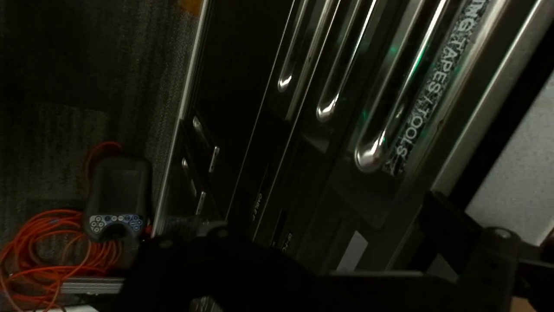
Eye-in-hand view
Which has more distance from the camera: the spot at pixel (329,192) or the spot at pixel (490,215)? Reply in plain English.
Answer:
Of the spot at pixel (490,215) and the spot at pixel (329,192), the camera is farther from the spot at pixel (329,192).
How far away does the drawer seen at (392,106) sit from the point where this was shot? Reply in plain English.
Answer:
The depth of the drawer seen at (392,106) is 0.184 m.
Distance of the spot at pixel (110,81) from the lens? Reply in plain English.
Answer:
Along the camera's viewing axis, the spot at pixel (110,81) is 0.885 m out.
I want to know how far the spot at pixel (507,91) is from the camera. Reply in plain English.
Answer:
The spot at pixel (507,91) is at a depth of 0.146 m.
Depth reading at the spot at pixel (2,177)? Reply in plain English.
Answer:
In camera coordinates, the spot at pixel (2,177) has a depth of 0.882 m.
Find the distance between the spot at pixel (393,135) and the camera. Reply in plain English.
Answer:
From the lens, the spot at pixel (393,135) is about 0.180 m away.
What's the z-distance of the spot at pixel (409,232) from the camera? Reply in plain English.
Answer:
The spot at pixel (409,232) is at a depth of 0.170 m.
